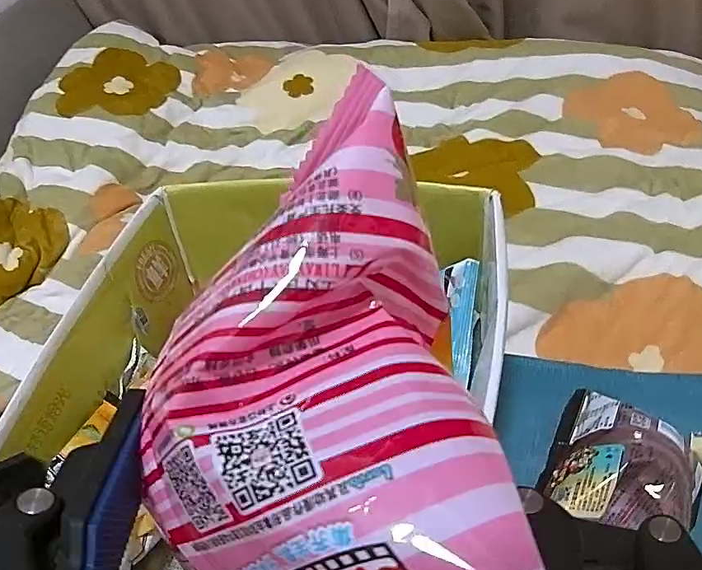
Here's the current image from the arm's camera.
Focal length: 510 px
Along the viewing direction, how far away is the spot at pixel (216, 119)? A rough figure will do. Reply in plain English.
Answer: I'd say 109 centimeters.
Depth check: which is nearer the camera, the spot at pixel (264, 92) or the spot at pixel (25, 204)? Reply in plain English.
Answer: The spot at pixel (25, 204) sits closer.
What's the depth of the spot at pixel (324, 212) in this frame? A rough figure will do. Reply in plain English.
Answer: Estimated at 10 centimeters.
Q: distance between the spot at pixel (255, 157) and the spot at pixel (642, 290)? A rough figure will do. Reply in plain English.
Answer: Around 75 centimeters.
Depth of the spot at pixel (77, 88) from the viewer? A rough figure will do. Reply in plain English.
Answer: About 108 centimeters.
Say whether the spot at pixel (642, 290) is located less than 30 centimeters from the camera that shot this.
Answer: No
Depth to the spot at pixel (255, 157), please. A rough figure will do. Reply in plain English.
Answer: The spot at pixel (255, 157) sits about 98 centimeters away.
